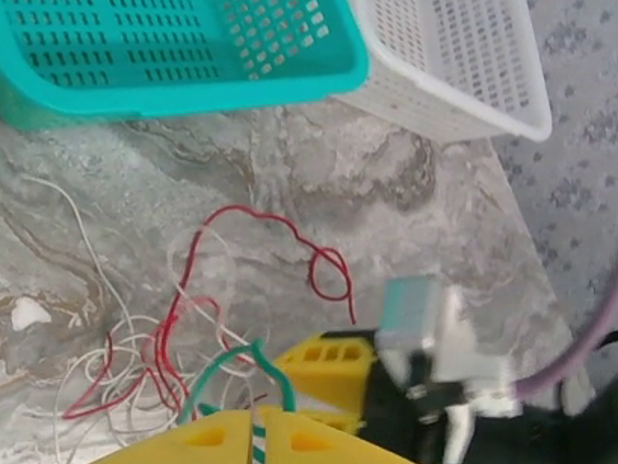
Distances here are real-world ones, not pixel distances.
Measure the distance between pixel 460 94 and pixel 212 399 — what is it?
310 mm

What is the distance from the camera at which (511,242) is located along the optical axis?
692mm

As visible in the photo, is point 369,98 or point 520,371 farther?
point 520,371

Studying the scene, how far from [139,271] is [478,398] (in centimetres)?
21.3

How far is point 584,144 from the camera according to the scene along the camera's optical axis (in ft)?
2.412

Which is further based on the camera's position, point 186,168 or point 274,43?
point 274,43

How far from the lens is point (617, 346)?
0.756 meters

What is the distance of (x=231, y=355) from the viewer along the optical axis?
0.383m

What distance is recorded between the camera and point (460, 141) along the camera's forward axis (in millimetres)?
687

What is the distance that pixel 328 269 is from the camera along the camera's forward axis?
1.593 ft

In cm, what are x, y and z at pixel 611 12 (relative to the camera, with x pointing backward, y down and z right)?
(-68.9, -24.4, 33.4)

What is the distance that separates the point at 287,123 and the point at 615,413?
33.7 cm

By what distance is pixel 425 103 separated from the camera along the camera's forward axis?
0.529 m

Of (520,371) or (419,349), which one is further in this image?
(520,371)

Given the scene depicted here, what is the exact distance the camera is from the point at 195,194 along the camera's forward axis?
1.375 ft

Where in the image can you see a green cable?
[277, 377]

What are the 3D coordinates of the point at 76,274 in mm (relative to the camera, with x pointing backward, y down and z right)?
(-343, 25, -139)

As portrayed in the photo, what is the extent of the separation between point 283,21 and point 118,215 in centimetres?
19.3
